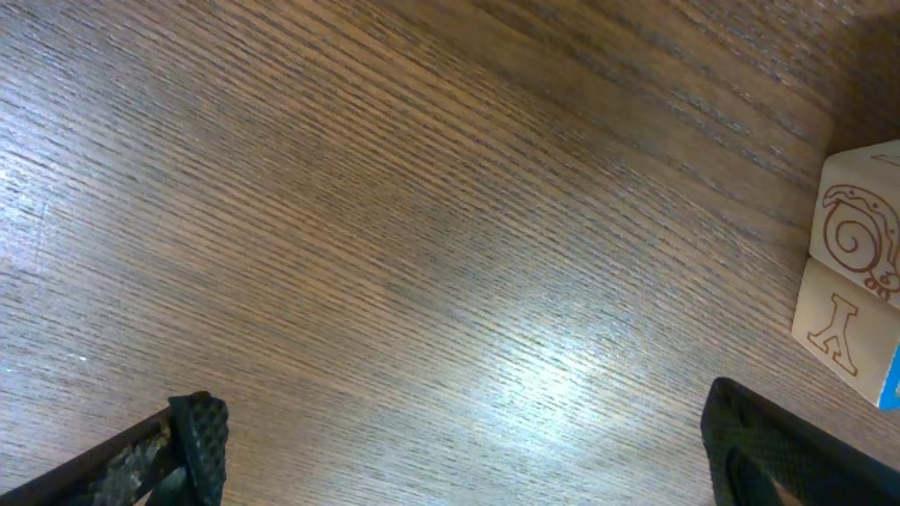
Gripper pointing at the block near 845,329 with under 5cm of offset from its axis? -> no
